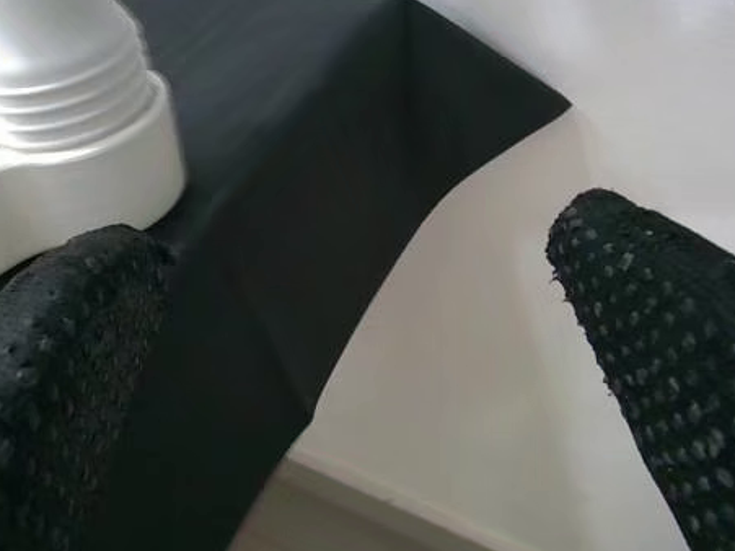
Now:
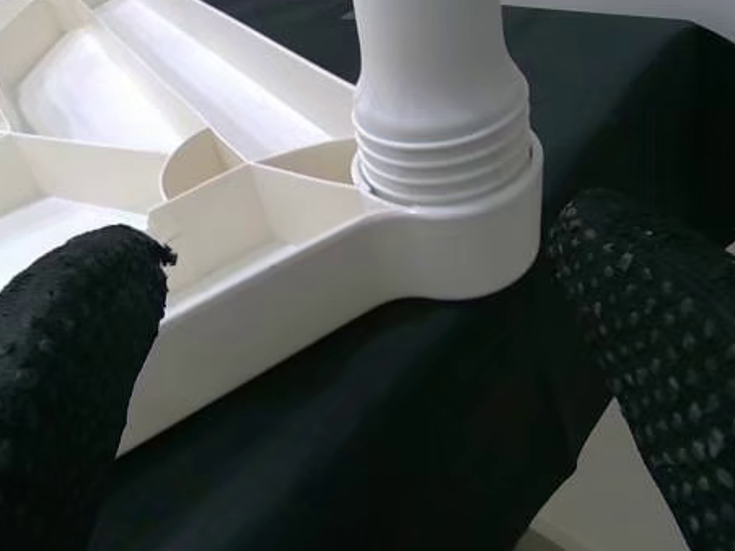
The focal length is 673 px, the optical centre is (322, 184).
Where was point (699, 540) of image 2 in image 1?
on the gripper
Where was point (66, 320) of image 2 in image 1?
on the gripper
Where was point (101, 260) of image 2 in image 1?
on the gripper
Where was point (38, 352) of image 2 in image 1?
on the gripper
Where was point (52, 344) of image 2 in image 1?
on the gripper
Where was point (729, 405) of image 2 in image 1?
on the gripper
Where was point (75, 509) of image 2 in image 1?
on the gripper
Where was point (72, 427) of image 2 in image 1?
on the gripper
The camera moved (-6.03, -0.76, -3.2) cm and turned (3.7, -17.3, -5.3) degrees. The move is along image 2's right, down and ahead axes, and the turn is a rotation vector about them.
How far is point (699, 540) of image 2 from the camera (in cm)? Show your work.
Same point in image 1: it moves with the camera, so can't triangulate
Depth by eye ≈ 6.9 cm
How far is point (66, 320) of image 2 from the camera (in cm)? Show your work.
Same point in image 1: it moves with the camera, so can't triangulate
Depth by eye ≈ 7.0 cm
